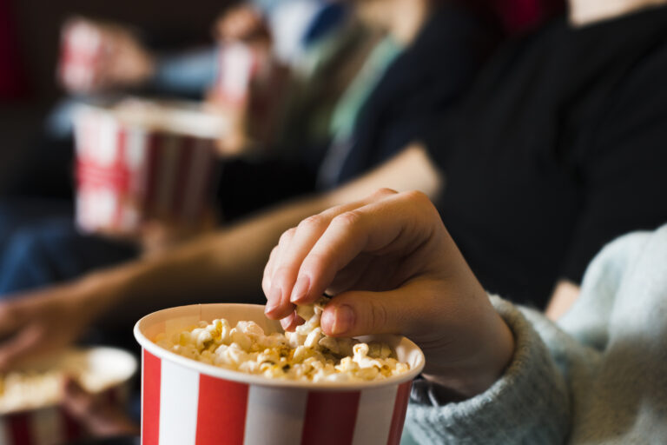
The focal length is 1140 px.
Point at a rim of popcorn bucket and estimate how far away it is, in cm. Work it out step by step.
Position in the image: (259, 316)
Opposite edges: (134, 329), (420, 371)
Apparent span = sqrt((420 - 134)**2 + (371 - 329)**2) = 289 px
Real span ~ 13.8 cm
Distance = focal length * real span / apparent span = 1140 * 13.8 / 289 = 54.4 cm
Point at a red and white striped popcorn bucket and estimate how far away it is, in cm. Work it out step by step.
Position in the image: (144, 165)
Opposite edges: (76, 182), (214, 146)
Apparent span = sqrt((214 - 76)**2 + (182 - 146)**2) = 143 px
Real span ~ 15.7 cm
Distance = focal length * real span / apparent span = 1140 * 15.7 / 143 = 125.2 cm
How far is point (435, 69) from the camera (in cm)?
143.2
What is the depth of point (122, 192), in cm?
124.3
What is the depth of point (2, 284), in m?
1.31
